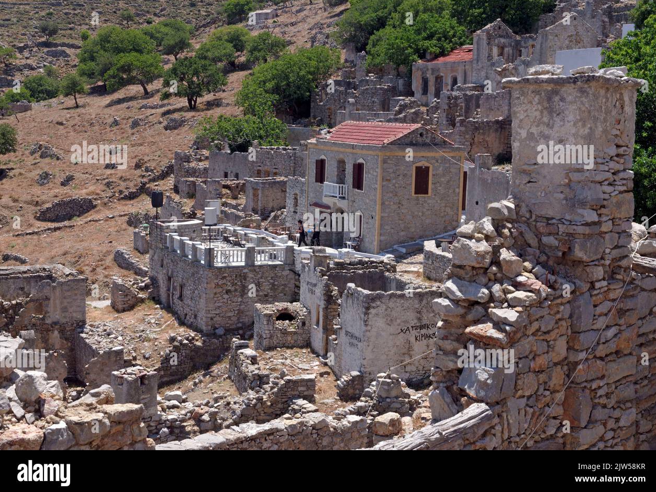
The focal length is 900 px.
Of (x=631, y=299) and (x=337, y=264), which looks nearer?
(x=631, y=299)

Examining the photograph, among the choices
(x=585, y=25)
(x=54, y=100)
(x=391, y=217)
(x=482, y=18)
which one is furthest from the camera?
(x=54, y=100)

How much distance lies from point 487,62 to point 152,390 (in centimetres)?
3176

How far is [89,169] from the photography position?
52122mm

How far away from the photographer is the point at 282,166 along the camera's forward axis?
38794mm

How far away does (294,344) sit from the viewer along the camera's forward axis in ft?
67.4

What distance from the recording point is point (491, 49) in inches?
1678

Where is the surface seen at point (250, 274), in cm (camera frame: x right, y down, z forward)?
(-200, 74, 2323)

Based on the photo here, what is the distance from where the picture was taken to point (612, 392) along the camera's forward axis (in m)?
7.77

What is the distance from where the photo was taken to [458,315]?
7.13 metres

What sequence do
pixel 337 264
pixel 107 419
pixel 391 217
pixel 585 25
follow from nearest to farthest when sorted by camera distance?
pixel 107 419, pixel 337 264, pixel 391 217, pixel 585 25

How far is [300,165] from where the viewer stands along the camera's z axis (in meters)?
37.7

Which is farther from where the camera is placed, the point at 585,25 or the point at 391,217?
the point at 585,25

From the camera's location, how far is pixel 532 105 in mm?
7593

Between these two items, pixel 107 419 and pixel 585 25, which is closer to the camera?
pixel 107 419

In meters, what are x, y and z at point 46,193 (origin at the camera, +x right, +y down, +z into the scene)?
(-15.23, -2.85, 48.81)

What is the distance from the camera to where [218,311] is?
2304cm

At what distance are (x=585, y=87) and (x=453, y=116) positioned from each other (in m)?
31.1

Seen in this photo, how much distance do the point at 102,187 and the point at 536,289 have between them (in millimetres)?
43792

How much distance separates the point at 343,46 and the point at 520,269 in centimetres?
5610

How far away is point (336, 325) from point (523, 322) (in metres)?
12.2

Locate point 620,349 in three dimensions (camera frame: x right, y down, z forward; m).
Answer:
(2.54, 0.90, 7.81)

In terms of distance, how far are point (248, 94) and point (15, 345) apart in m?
43.5
